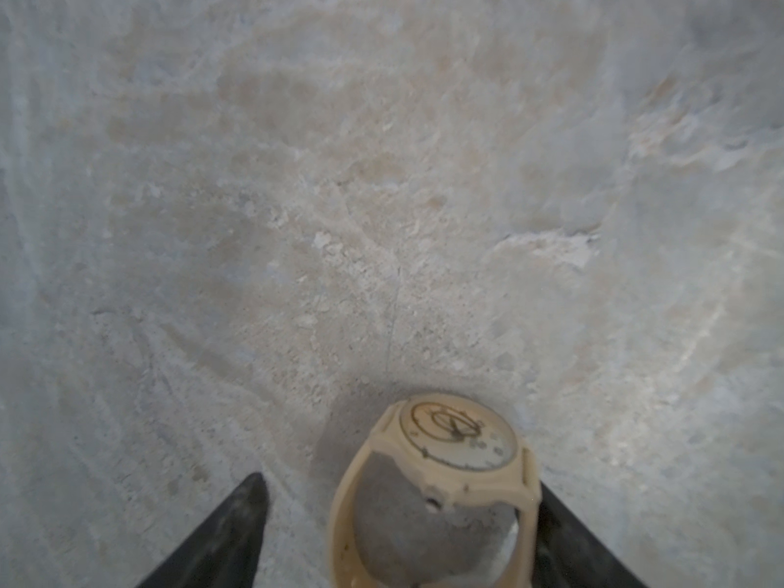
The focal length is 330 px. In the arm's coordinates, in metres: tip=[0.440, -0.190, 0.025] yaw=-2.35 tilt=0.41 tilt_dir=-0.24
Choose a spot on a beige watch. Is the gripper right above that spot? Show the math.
Beige watch: at (457, 444)
Going straight down, the gripper lands at: (399, 467)
Error right in the picture ≈ 0.019 m
Error up in the picture ≈ 0.020 m
Picture right, in the arm's axes = (cos(yaw), sin(yaw)) = (cos(-2.35), sin(-2.35)) = (-0.703, -0.711)
Picture up, in the arm's axes = (-sin(yaw), cos(yaw)) = (0.711, -0.703)
Move = error right * picture right + error up * picture up = 0.019 * (-0.703, -0.711) + 0.020 * (0.711, -0.703) = (0.001, -0.028) m
Target = tip + move = (0.440, -0.190) + (0.001, -0.028) = (0.441, -0.218) m
Length of the move = sqrt(0.001^2 + (-0.028)^2) = 0.028 m
Lined up (within 0.02 m)? 0.028 >= 0.02, so no
